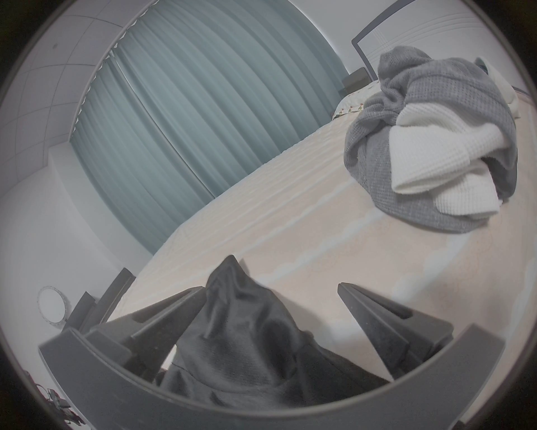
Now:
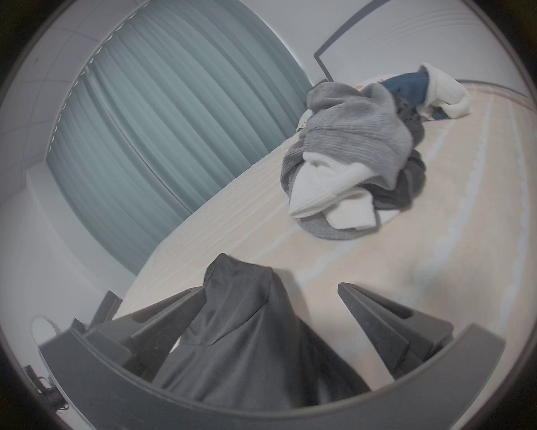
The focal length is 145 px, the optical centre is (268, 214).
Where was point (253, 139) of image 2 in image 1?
[284, 125]
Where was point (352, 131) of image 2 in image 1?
moved
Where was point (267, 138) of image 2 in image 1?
[299, 125]
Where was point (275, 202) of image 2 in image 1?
[330, 183]
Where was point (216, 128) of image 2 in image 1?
[246, 111]
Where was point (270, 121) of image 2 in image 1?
[303, 108]
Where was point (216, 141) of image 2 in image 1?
[245, 125]
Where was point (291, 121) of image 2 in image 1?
[325, 110]
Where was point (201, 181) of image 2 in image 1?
[227, 165]
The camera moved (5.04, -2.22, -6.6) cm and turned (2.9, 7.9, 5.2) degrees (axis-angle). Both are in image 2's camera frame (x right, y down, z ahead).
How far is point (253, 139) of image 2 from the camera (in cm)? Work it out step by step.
Match in image 1: (284, 125)
Lens distortion: too large to triangulate
Depth ~ 120.4 cm
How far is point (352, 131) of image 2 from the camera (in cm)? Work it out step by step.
Match in image 1: it moved, so can't triangulate
Depth ~ 9.4 cm
